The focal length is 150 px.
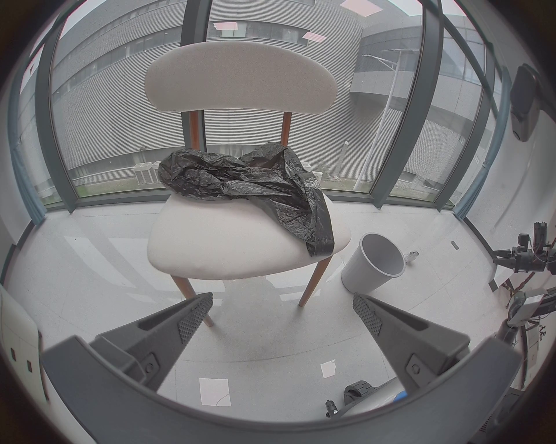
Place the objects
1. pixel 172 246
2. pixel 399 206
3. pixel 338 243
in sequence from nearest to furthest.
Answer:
1. pixel 172 246
2. pixel 338 243
3. pixel 399 206

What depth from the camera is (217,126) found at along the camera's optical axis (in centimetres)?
72.8

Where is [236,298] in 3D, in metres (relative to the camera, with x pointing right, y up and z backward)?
(-0.172, -0.309, -0.556)

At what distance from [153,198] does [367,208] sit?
5.748 feet

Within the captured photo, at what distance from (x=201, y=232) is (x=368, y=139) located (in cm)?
124.4

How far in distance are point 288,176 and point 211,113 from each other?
0.749 m

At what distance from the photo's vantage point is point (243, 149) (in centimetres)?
85.8

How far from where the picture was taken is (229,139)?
799 mm

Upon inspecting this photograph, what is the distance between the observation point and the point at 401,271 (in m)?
0.467

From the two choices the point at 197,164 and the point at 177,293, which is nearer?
the point at 197,164

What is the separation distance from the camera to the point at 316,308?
57.6 cm

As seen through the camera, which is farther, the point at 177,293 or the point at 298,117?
the point at 298,117

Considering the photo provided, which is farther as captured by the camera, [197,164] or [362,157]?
[362,157]

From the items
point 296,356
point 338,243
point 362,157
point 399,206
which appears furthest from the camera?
point 399,206

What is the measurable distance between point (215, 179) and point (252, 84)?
231 millimetres

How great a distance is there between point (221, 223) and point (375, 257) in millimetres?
712

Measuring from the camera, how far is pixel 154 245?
19.2 cm

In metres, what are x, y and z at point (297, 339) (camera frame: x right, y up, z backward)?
(0.069, -0.438, -0.469)

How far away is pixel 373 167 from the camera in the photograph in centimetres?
111.8

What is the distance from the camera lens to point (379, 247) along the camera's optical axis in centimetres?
62.3

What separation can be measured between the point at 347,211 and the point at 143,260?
1396 mm

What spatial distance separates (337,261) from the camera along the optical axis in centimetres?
78.3

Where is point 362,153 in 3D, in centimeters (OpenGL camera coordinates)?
(64.5, 53.8, -101.4)
